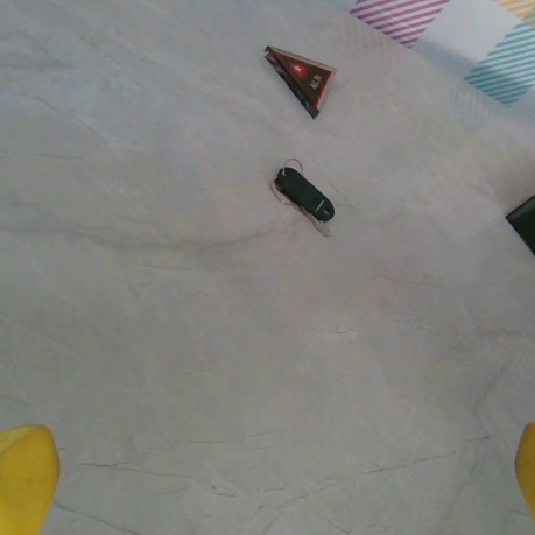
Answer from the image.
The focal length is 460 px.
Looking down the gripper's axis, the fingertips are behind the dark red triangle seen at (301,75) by 34 cm.
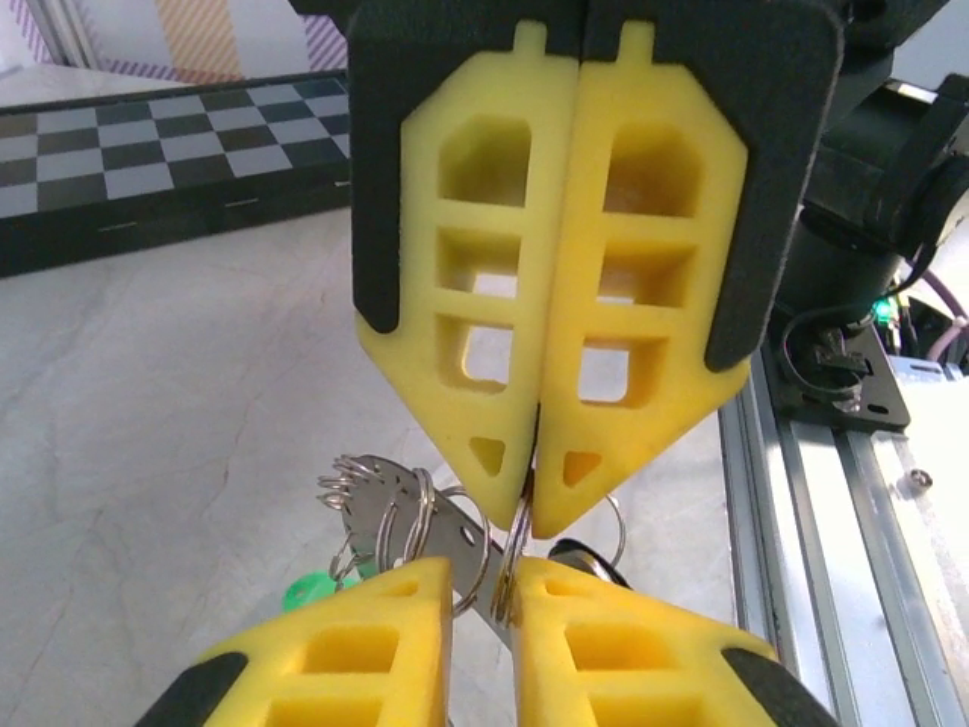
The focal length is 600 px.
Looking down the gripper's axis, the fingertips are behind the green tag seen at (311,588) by 10 cm.
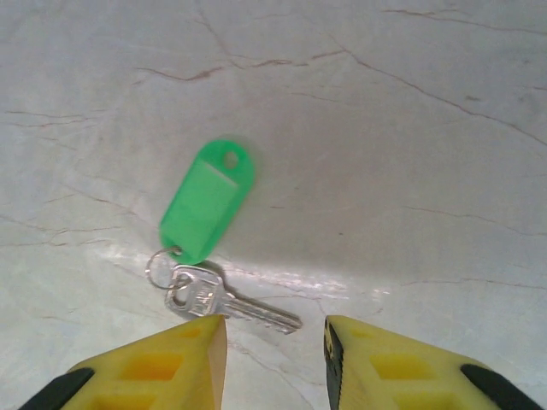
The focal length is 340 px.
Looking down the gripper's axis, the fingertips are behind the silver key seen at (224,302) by 3 cm.
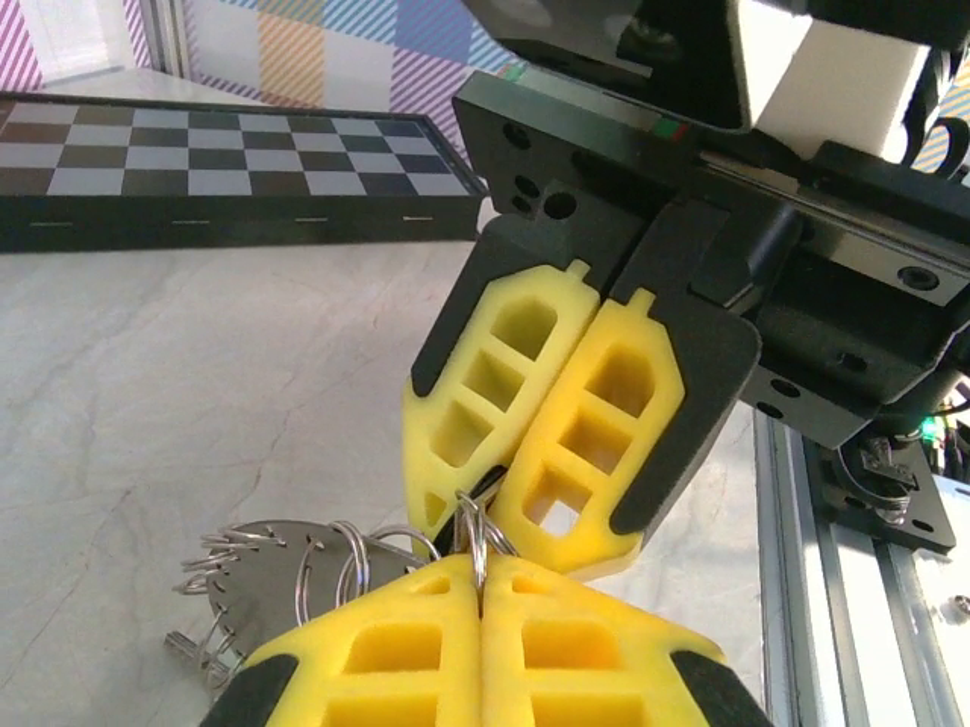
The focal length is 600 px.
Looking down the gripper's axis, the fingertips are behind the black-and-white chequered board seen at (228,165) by 38 cm.
